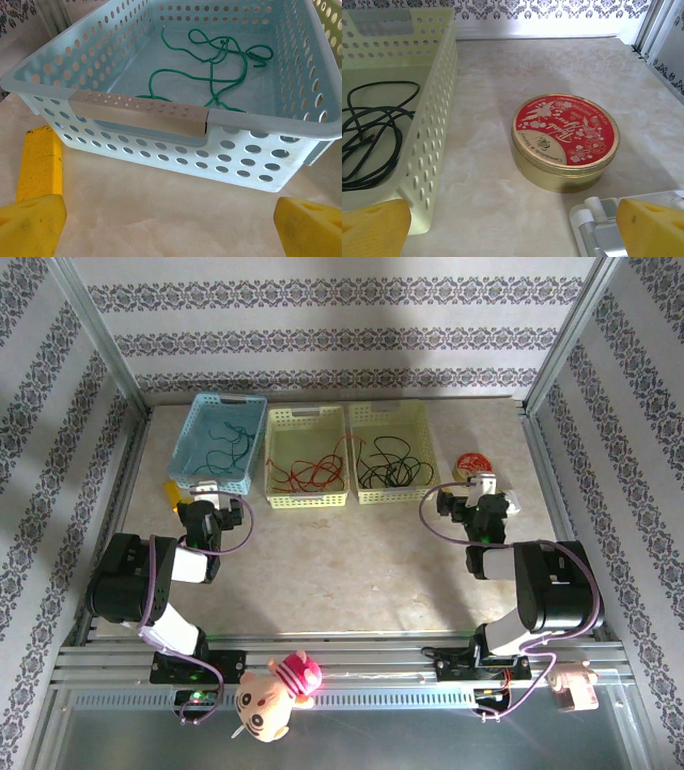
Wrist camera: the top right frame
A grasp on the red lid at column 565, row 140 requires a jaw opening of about 9.2 centimeters.
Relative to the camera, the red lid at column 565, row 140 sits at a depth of 18.3 centimeters.
